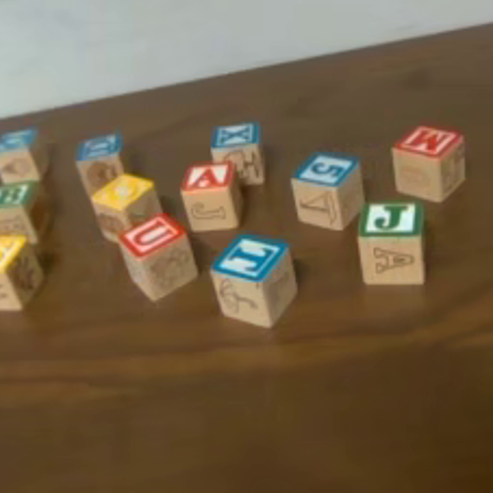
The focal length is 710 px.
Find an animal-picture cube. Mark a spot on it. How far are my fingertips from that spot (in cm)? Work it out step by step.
Where the fingertips would meet: at (219, 442), depth: about 9.5 cm
Animal-picture cube: at (326, 185), depth: about 38.9 cm
Ahead = object depth - fingertip depth = 38.9 - 9.5 = 29.4 cm
Right of the fingertips: about 5.9 cm
Down from the fingertips: about -3.4 cm
Distance = sqrt(ahead^2 + right^2 + down^2) = sqrt(29.4^2 + 5.9^2 + (-3.4)^2) = 30.2 cm
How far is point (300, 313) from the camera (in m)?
0.351
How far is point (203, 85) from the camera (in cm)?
61.4
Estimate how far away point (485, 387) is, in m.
0.290
